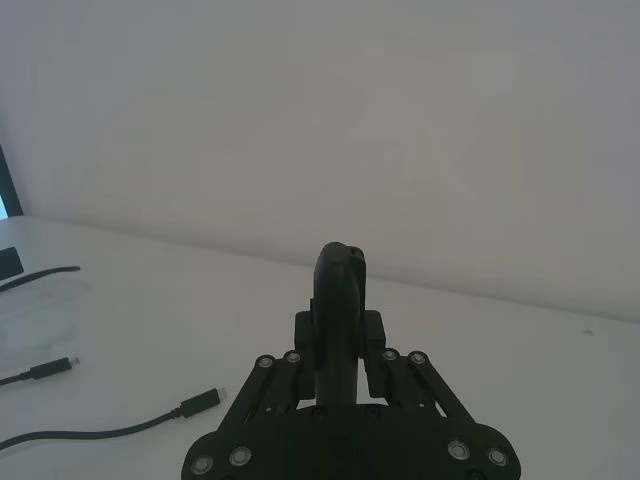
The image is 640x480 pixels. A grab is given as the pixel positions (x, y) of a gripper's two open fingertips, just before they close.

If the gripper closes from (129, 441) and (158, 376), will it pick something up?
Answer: No

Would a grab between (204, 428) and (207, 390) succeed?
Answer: Yes

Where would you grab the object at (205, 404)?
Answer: [[189, 387], [202, 439]]

